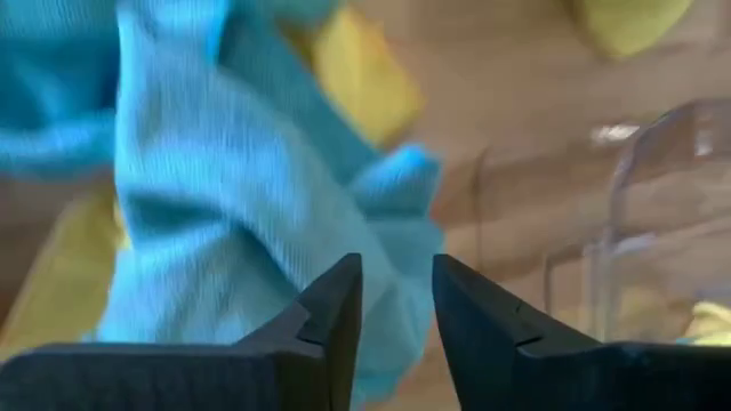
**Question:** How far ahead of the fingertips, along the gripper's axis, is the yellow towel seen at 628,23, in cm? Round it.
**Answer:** 14

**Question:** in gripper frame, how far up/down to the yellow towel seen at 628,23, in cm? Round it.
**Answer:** up by 8

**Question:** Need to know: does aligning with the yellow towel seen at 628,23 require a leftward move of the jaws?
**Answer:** no

